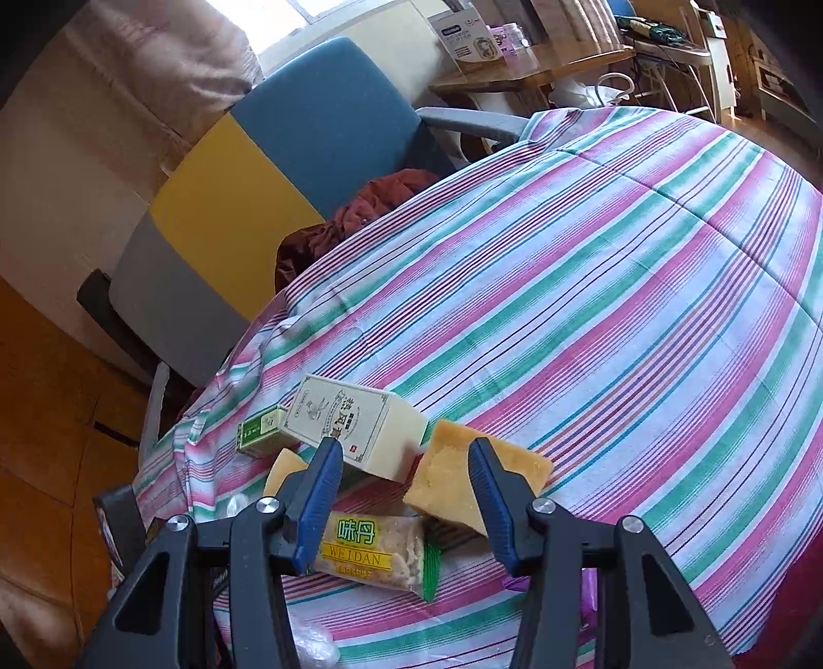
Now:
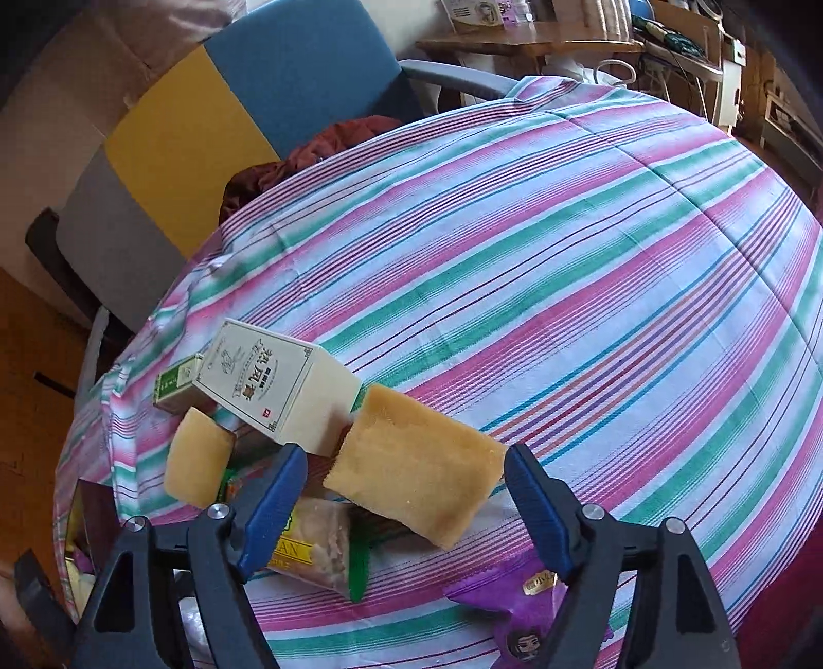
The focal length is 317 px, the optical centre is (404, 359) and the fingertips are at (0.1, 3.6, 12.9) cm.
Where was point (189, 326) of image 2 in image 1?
[264, 381]
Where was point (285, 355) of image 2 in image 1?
[365, 402]
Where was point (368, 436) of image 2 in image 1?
[437, 461]
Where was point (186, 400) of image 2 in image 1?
[271, 444]
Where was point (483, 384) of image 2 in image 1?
[527, 412]
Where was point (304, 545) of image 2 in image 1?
[384, 555]
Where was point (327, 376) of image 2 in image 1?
[401, 416]
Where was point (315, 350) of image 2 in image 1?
[390, 396]
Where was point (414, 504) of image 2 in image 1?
[476, 509]
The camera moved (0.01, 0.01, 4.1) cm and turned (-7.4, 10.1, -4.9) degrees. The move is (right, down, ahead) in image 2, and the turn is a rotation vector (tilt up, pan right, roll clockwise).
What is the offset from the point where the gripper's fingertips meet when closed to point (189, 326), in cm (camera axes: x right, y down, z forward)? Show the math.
Same point in image 1: (264, 381)
Lens distortion: too large to triangulate
Estimated depth ≈ 26.3 cm
Right of the camera ≈ -21.6 cm
Down from the camera ≈ -3.3 cm
From the fingertips = (right, down, depth) - fingertips = (-21.6, -3.3, 26.3) - (0.1, 3.6, 12.9) = (-21.7, -6.9, 13.4) cm
Between the fingers? no
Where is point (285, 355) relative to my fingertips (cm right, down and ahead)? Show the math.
Same point in image 1: (365, 402)
Lens distortion: too large to triangulate
Estimated depth ≈ 15.5 cm
Right of the camera ≈ -6.1 cm
Down from the camera ≈ -0.2 cm
From the fingertips = (right, down, depth) - fingertips = (-6.1, -0.2, 15.5) - (0.1, 3.6, 12.9) = (-6.2, -3.8, 2.6) cm
Between the fingers? no
